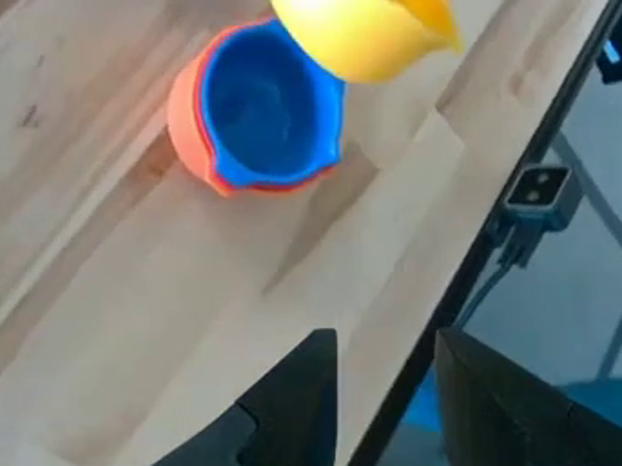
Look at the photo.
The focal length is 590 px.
Between the spot at 606,370 and the orange cup @ 254,106, the one closer to the camera is the orange cup @ 254,106.
From where the picture was taken, the spot at 138,307 is about 0.318 m away.
In camera coordinates, the spot at 147,67 has a depth of 0.320 m.
Taking depth into account, the orange cup @ 254,106 and the spot at 606,370 are 2.084 m apart.
